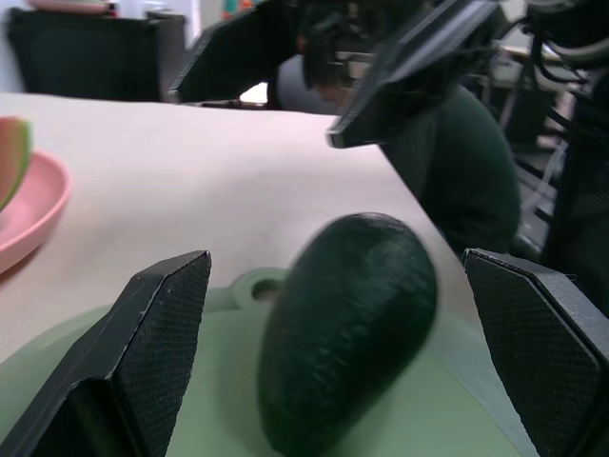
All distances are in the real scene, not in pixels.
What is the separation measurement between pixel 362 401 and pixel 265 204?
0.627ft

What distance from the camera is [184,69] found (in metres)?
0.137

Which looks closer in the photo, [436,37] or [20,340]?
[436,37]

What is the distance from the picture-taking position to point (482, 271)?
0.091m

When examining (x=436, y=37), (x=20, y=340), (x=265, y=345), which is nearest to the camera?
(x=436, y=37)

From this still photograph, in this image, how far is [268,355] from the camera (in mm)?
118

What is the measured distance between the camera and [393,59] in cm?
9.4

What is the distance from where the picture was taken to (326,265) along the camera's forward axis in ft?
0.412

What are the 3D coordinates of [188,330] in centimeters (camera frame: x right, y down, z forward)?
(-2.6, 2.2, 8.4)

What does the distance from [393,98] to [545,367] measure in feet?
0.230

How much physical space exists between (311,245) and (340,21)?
3.84 inches

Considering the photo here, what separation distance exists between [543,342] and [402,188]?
11.15 inches

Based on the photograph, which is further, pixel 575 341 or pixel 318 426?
pixel 318 426

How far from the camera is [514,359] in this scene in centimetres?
7.8

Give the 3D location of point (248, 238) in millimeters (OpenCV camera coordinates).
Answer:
(-35, 4, 237)

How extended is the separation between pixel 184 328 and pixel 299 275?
0.057m

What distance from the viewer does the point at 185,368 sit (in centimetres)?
8.0

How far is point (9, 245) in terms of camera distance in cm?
17.2

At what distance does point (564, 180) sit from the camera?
0.454 meters

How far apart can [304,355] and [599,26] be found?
0.285 meters

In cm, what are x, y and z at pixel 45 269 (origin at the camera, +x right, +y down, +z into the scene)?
(-13.5, 2.0, 19.4)

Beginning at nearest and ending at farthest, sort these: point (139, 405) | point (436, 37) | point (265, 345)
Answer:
1. point (139, 405)
2. point (436, 37)
3. point (265, 345)

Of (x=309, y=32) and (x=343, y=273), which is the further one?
(x=309, y=32)
